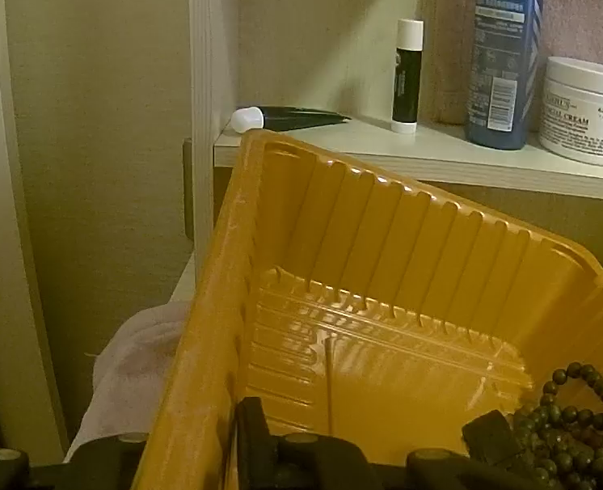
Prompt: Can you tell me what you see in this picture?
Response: A gripper holds the side of an orange plastic bin with a string of dark beads inside it, in front of a shelf with toiletries such as a tube, a blue bottle and a jar of cream.

Prompt: Which object has the greater depth, the spot at pixel (591, 130) or the spot at pixel (35, 384)?
Response: spot at pixel (35, 384)

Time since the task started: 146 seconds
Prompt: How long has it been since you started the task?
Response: It has been 146 seconds since I started the task.

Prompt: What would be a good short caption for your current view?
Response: Orange bin beside a toiletries shelf

